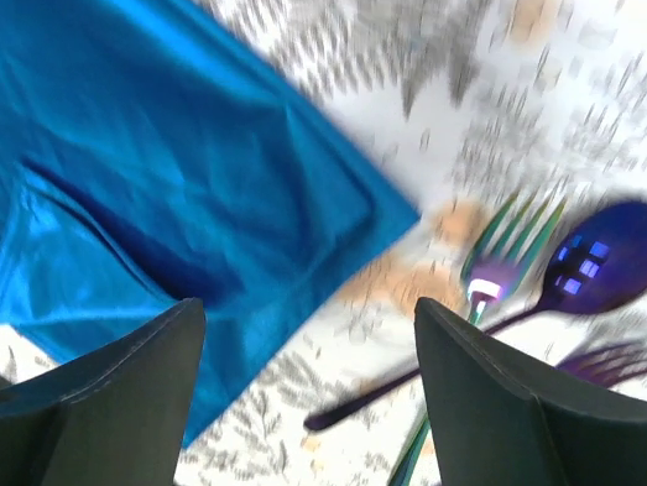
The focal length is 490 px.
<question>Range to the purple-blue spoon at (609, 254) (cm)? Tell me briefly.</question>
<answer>18.3 centimeters, roughly.</answer>
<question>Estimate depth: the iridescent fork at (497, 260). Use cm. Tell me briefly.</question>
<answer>It's about 20.8 centimeters away.</answer>
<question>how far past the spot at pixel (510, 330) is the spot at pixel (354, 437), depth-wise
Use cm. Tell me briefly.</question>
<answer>The gap is 5.7 centimeters.</answer>
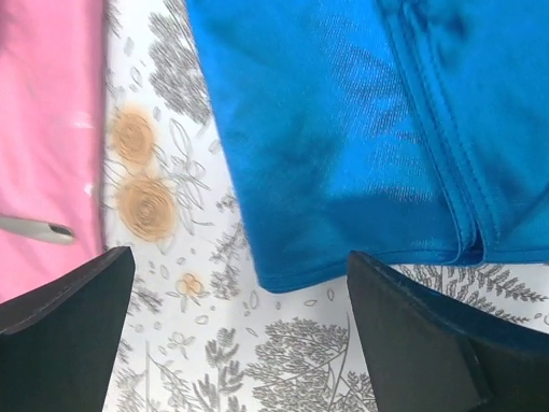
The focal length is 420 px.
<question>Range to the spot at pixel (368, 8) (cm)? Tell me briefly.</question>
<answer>17.6 centimeters, roughly.</answer>
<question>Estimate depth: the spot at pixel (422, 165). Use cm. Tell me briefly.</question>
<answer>It's about 18.7 centimeters away.</answer>
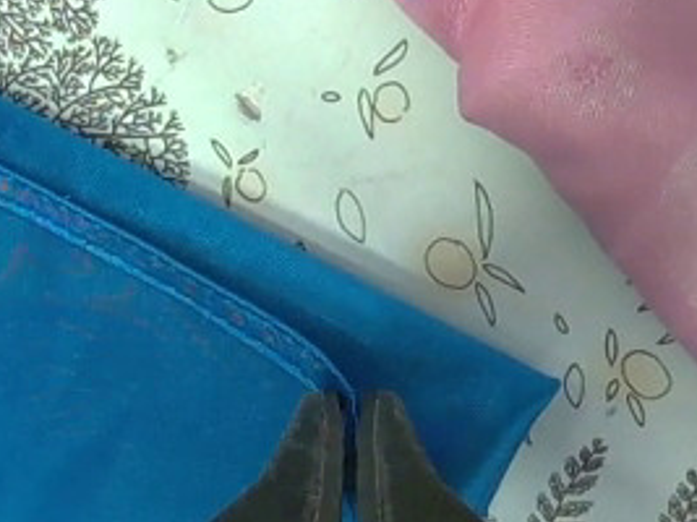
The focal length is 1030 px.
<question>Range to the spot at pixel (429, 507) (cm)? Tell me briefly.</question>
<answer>9.8 centimeters, roughly.</answer>
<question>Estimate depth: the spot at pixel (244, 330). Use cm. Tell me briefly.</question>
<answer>It's about 17.2 centimeters away.</answer>
